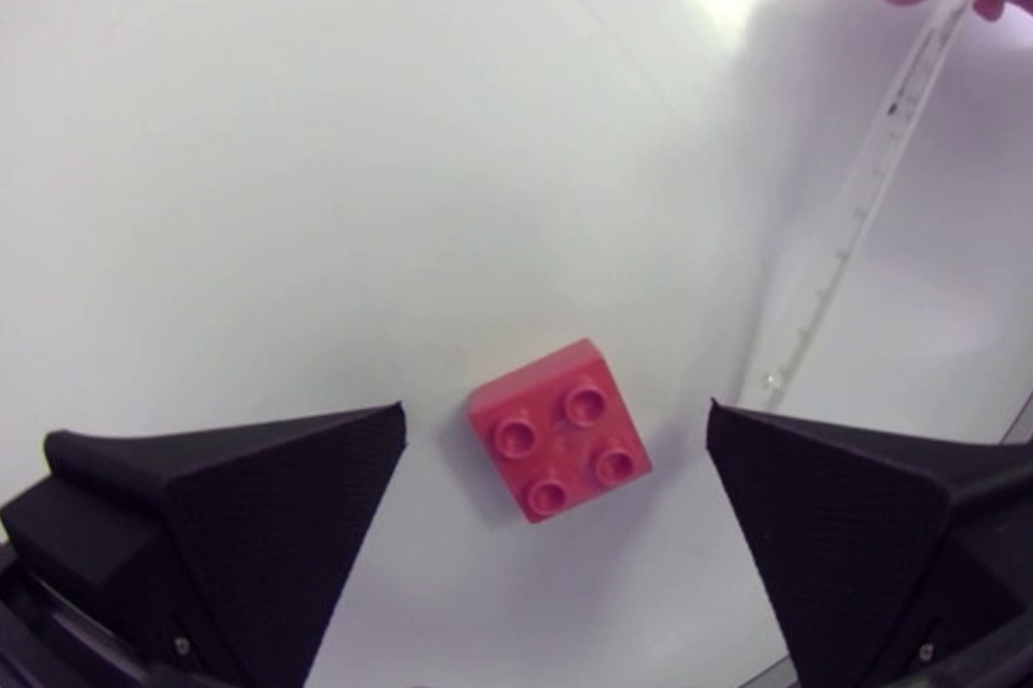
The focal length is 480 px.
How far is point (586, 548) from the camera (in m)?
0.126
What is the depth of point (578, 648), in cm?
13.0
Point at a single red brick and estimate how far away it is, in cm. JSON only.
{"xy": [559, 433], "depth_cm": 10.3}
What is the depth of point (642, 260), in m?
0.119
